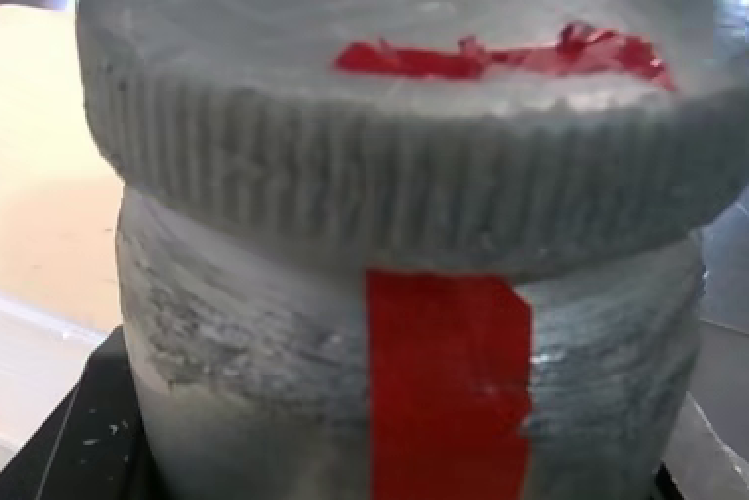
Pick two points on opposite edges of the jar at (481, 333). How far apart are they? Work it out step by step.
True span ≈ 4.4 cm
Edges: (125, 333), (696, 333)
Apparent span = 696 − 125 = 571 px
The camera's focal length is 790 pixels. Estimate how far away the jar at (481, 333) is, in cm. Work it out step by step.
Distance = focal length × true span ÷ apparent span = 790 × 4.4 ÷ 571 = 6.1 cm
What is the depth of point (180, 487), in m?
0.06
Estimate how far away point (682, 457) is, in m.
0.06
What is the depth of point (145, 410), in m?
0.06
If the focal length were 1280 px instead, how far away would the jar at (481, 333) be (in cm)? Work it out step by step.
Distance = focal length × true span ÷ apparent span = 1280 × 4.4 ÷ 571 = 9.9 cm
